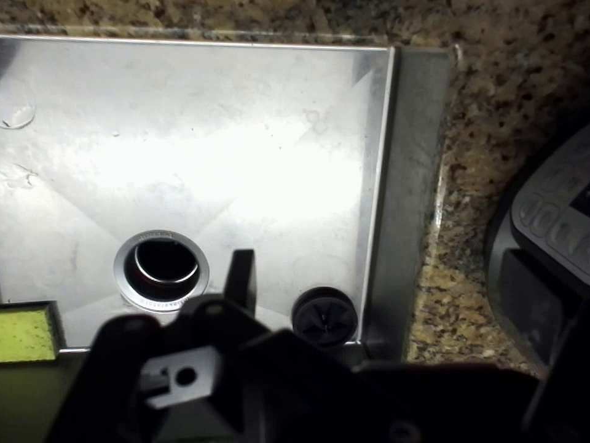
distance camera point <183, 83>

I'd say 465 mm.

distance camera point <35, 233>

I'd say 523 mm.

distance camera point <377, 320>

I'd say 549 mm.

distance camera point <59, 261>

I'd say 539 mm.

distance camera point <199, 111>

I'd say 478 mm.

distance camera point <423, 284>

I'd say 404 mm.

